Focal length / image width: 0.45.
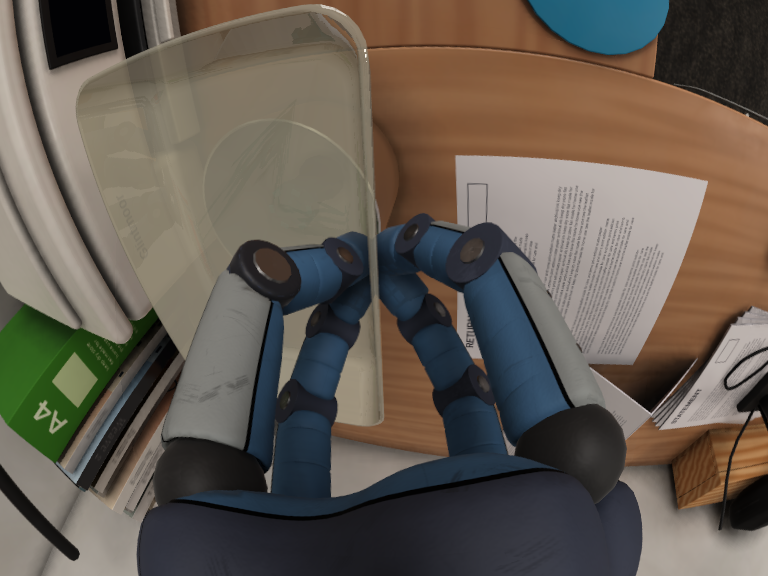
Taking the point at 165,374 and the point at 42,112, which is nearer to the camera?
the point at 42,112

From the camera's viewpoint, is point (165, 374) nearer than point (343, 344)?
No

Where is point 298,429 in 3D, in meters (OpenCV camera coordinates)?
(-0.028, 0.047, 0.104)

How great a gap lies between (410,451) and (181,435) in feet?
1.85

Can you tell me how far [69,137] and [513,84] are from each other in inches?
10.83

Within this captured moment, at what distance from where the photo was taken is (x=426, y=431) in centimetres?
47.3

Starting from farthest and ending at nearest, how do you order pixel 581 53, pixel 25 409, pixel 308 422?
pixel 25 409, pixel 581 53, pixel 308 422

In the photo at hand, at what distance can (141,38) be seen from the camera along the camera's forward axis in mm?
157

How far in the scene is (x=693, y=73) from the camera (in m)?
0.52

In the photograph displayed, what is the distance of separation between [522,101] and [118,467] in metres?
0.54

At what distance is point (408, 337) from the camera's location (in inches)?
5.24

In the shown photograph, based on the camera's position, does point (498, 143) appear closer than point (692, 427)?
Yes

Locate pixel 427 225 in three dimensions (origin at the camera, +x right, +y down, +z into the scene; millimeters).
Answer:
(14, -19, 104)

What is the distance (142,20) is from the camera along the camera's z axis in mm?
166

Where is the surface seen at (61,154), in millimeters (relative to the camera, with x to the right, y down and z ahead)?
(-192, -79, 128)

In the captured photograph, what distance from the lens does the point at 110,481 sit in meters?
0.27

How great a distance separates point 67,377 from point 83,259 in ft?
0.62

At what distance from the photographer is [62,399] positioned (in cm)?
22.4

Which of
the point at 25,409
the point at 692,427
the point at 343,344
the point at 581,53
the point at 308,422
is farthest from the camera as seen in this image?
the point at 692,427

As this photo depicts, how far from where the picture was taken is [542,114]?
182mm

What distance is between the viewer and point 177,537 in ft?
0.09

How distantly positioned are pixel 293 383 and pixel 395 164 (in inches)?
6.55

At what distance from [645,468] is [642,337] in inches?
15.55
